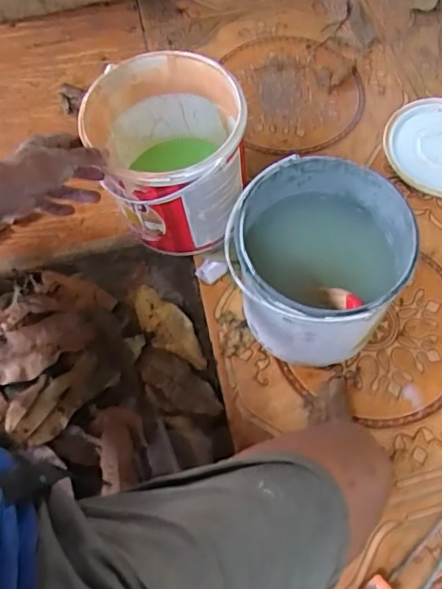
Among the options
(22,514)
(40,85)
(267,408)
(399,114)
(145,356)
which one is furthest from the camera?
(40,85)

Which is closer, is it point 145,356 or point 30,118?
point 145,356

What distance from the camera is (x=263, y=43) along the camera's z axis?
2.844ft

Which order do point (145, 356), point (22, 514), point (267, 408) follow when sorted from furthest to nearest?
point (145, 356) → point (267, 408) → point (22, 514)

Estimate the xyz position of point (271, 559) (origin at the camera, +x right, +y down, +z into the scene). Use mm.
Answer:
(40, 202, 428)

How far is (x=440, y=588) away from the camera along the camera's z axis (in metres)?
0.555

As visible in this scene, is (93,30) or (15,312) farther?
(93,30)

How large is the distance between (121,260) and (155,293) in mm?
68

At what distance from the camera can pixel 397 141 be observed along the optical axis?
771mm

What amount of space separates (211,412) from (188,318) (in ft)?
0.392

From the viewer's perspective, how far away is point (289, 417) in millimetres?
628

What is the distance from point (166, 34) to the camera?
2.953 feet

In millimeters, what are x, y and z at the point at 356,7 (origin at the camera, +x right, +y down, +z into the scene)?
(238, -507, 885)

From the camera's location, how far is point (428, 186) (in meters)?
0.742

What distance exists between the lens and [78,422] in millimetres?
671

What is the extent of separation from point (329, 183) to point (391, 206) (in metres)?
0.073

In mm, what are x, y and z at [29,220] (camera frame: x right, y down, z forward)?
(-264, -105, 762)

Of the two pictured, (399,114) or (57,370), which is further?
(399,114)

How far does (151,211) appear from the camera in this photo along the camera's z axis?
24.51 inches

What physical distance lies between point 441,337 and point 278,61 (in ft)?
1.689

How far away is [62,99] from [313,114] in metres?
0.406

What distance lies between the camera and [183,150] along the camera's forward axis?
0.752 m

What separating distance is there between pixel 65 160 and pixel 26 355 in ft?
0.958
